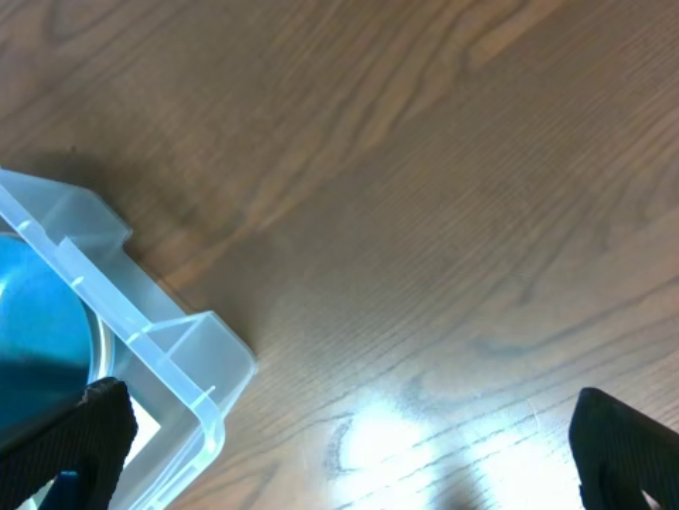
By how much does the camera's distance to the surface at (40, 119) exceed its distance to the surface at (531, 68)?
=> ~7.3 centimetres
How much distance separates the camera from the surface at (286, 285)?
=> ~40.3 centimetres
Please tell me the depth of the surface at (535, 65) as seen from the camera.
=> ~35.4 centimetres
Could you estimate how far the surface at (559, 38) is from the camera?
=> ~34.9 centimetres
